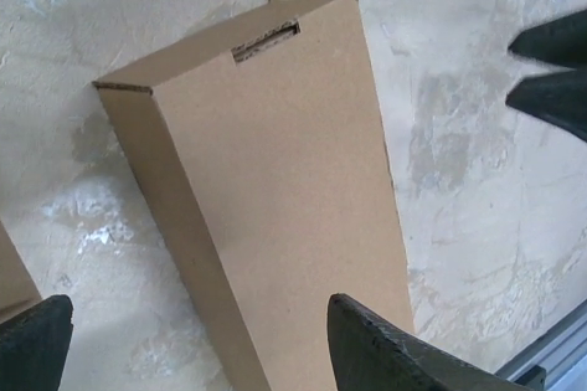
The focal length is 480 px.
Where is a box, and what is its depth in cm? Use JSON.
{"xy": [248, 124], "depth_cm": 16.9}
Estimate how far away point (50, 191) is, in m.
0.183
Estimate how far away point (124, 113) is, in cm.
17.1
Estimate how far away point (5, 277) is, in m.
0.148
